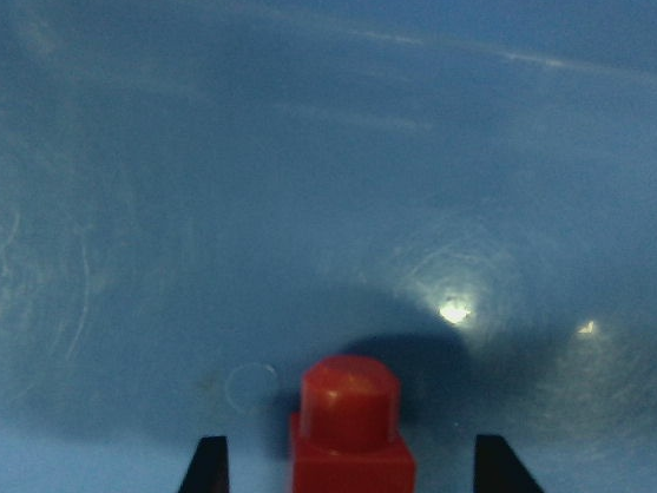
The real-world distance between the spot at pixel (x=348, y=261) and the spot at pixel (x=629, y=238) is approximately 87 mm.
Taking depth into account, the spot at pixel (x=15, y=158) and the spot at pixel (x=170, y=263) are 51 mm apart.
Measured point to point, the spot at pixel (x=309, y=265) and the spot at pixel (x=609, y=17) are 112 mm apart.
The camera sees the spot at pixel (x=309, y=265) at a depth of 162 mm.
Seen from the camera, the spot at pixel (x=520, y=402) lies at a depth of 173 mm.
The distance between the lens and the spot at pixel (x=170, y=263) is 157 mm.
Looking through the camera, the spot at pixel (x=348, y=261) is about 163 mm away.
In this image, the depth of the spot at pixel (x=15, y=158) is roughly 149 mm.
